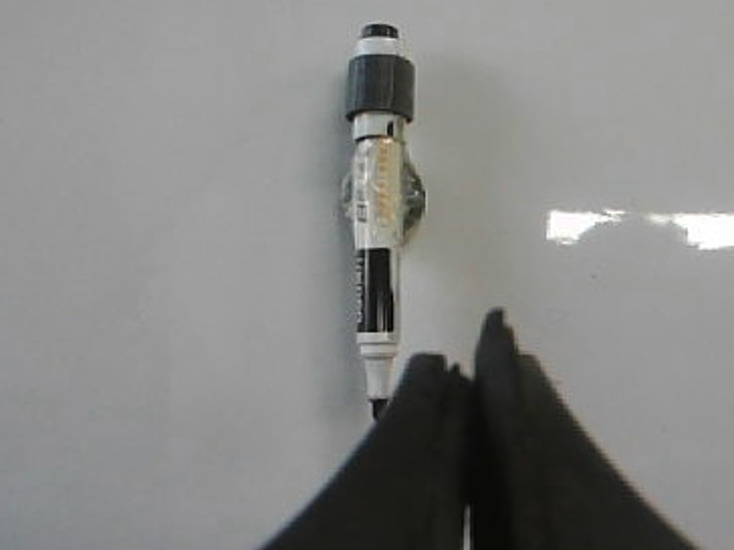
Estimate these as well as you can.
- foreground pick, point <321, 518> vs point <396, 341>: point <321, 518>
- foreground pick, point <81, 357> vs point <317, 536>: point <317, 536>
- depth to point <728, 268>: 35.7 centimetres
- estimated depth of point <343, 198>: 37.1 centimetres
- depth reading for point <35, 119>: 38.4 centimetres
